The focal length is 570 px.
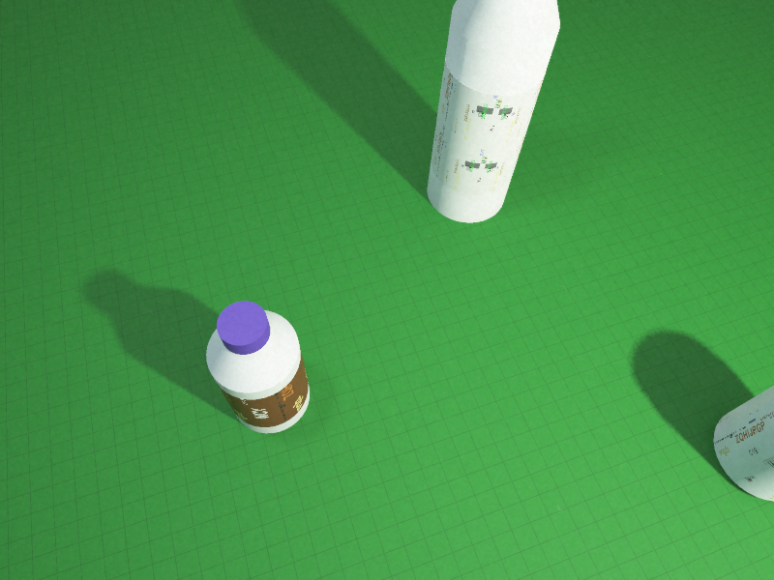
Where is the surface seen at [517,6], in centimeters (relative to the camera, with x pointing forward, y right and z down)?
(36.4, 8.3, -18.2)

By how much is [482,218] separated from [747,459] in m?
0.284

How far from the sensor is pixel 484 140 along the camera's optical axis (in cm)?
45.0

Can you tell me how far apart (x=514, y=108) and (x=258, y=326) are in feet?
0.812

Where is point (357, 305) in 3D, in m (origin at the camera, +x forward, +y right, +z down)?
(0.490, -0.025, 0.014)

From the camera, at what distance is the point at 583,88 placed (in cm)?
64.4

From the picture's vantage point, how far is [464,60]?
0.401 meters

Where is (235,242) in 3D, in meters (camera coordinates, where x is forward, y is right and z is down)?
(0.520, -0.138, -0.044)

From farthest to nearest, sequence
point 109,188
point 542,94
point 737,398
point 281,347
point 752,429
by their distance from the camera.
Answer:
point 542,94 > point 109,188 > point 737,398 > point 752,429 > point 281,347

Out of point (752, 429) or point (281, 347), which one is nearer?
point (281, 347)

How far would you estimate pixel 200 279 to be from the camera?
49.8 centimetres

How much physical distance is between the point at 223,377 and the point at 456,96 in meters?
0.264

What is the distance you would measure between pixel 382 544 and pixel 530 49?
35.2cm

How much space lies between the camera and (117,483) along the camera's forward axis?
0.409 metres

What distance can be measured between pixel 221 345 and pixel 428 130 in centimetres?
35.3

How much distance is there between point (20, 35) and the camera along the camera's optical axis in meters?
0.659

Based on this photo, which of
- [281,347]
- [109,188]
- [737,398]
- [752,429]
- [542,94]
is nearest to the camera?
[281,347]

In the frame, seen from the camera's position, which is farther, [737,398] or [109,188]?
[109,188]

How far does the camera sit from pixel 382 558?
38.9 cm

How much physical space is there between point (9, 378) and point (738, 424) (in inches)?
21.59

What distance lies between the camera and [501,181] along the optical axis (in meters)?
0.500

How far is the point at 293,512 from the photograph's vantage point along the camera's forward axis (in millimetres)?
402

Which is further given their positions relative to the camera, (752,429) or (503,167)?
(503,167)
